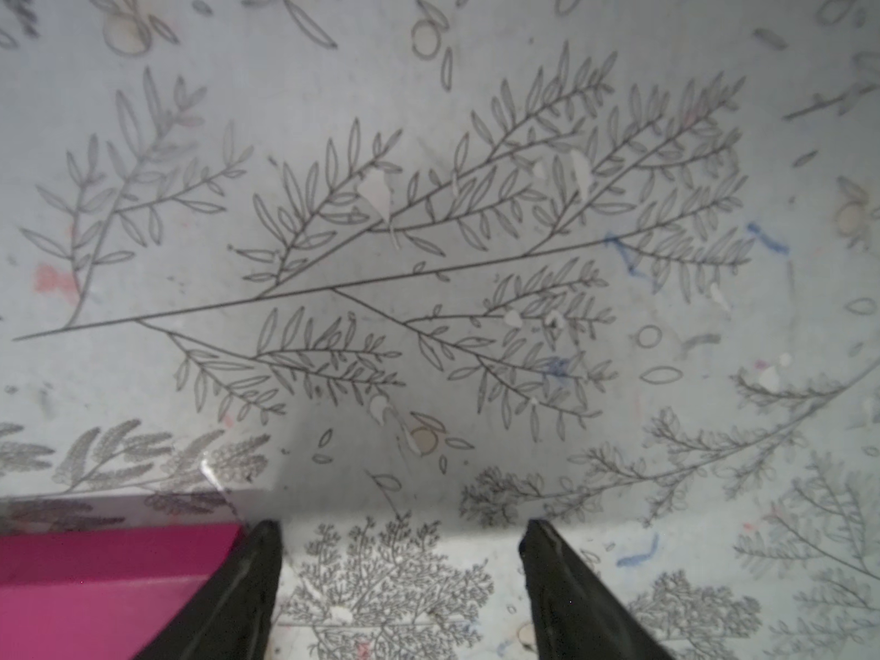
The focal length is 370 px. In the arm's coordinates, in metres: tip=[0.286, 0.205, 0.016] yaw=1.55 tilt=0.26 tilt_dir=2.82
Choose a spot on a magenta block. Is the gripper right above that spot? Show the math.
Magenta block: pixel (79, 594)
Spot straight below the gripper: (403, 526)
Error right in the image ≈ -0.072 m
Error up in the image ≈ 0.000 m
Image right, in the arm's axes = (cos(yaw), sin(yaw)) = (cos(1.55), sin(1.55)) = (0.021, 1.000)
Image up, in the arm's axes = (-sin(yaw), cos(yaw)) = (-1.000, 0.021)
Move = error right · image right + error up · image up = -0.072 · (0.021, 1.000) + 0.000 · (-1.000, 0.021) = (-0.002, -0.072) m
Goal = tip + move = (0.286, 0.205) + (-0.002, -0.072) = (0.284, 0.133) m
Length of the move = √((-0.002)² + (-0.072)²) = 0.072 m
Lined up (within 0.02 m)? 0.072 ≥ 0.02, so no
